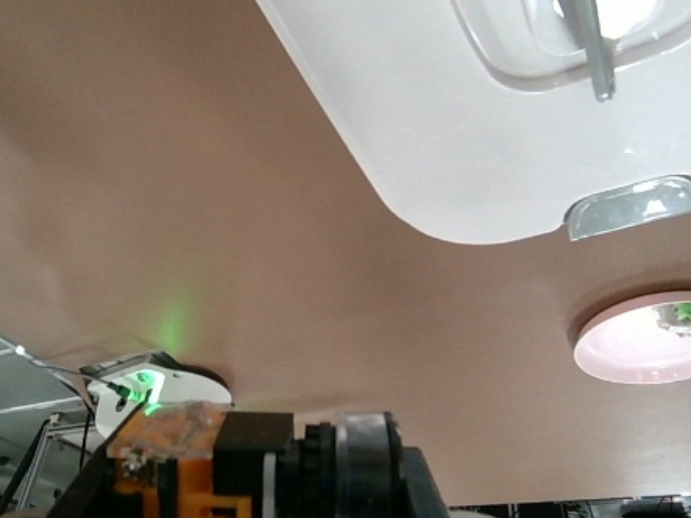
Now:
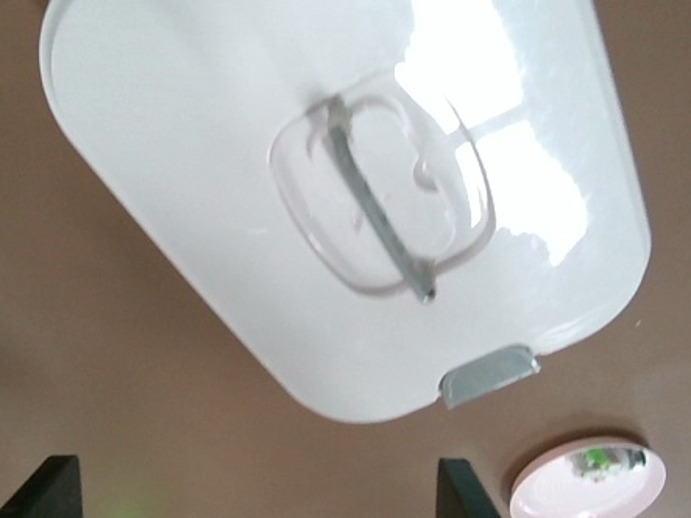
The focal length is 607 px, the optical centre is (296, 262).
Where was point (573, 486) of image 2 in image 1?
[652, 336]
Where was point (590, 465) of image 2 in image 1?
[680, 319]
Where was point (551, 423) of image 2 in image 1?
[649, 270]
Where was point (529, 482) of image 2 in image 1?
[604, 327]
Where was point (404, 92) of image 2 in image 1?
out of view
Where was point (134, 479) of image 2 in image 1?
[190, 267]
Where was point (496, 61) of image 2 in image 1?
out of view
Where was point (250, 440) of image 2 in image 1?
[314, 244]
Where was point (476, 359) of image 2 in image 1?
[624, 187]
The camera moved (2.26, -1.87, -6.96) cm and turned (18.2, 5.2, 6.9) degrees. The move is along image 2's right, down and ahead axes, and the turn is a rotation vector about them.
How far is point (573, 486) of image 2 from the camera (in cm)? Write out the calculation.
In image 1: (652, 336)
Lens distortion: small
With the camera's turn undone = (652, 336) rotated by (-18.2, -5.2, -6.9) degrees = (625, 493)
Shift in x = 625 - 573 = 52 px
Pixels from centre = 625 - 296 = 329 px
Depth = (focal length * move right - pixels from centre * move ahead) / shift = (607 * 2.26 - 329 * (-6.96)) / 52 = (1371.82 - (-2289.84)) / 52 = 3661.66 / 52 = 70.4 cm
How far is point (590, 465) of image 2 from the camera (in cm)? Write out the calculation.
In image 1: (680, 319)
Lens distortion: small
With the camera's turn undone = (680, 319) rotated by (-18.2, -5.2, -6.9) degrees = (646, 471)
Shift in x = 646 - 590 = 56 px
Pixels from centre = 646 - 296 = 350 px
Depth = (focal length * move right - pixels from centre * move ahead) / shift = (607 * 2.26 - 350 * (-6.96)) / 56 = (1371.82 - (-2436)) / 56 = 3807.82 / 56 = 68.0 cm
